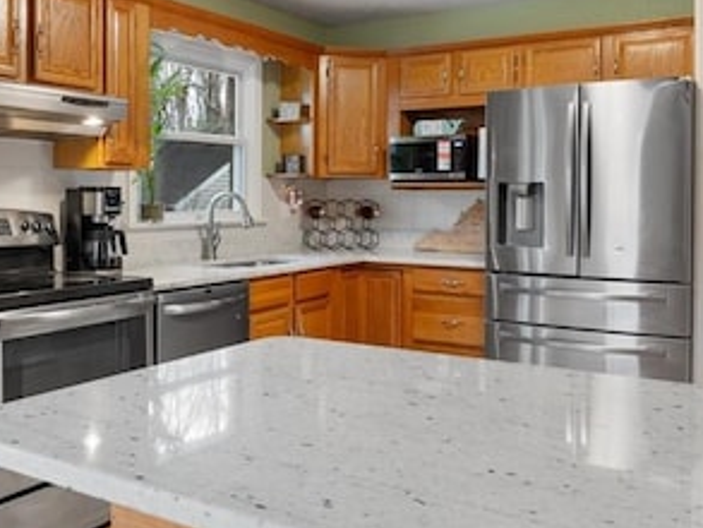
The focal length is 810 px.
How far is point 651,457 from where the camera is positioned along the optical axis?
97 centimetres

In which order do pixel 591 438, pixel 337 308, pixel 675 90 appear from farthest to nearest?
1. pixel 337 308
2. pixel 675 90
3. pixel 591 438

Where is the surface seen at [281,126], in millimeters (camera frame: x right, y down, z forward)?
(-429, -841, 4850)

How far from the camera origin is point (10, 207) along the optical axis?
10.4 ft

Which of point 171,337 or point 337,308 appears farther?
point 337,308

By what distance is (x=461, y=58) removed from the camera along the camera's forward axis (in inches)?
181

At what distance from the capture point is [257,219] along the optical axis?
15.4 feet

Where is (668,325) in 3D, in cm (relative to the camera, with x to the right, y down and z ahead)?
(137, 26, 375)

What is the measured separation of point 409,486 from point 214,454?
222mm

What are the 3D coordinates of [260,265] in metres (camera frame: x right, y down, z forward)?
(-0.46, 0.00, 4.02)

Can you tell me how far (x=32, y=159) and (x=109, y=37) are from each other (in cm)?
61

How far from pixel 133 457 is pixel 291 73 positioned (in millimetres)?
4186

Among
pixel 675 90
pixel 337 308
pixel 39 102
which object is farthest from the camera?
pixel 337 308

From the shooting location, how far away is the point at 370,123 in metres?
4.80

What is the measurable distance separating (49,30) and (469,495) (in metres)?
2.70

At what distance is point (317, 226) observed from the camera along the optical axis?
5139 millimetres

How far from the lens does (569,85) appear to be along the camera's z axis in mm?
3983

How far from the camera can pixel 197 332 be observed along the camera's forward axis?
10.9ft

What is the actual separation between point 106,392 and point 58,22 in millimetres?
2269

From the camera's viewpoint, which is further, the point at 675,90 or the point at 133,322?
the point at 675,90

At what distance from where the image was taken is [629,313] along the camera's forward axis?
12.5 ft

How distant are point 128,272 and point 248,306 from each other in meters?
0.56

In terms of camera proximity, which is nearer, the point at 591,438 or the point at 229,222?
the point at 591,438
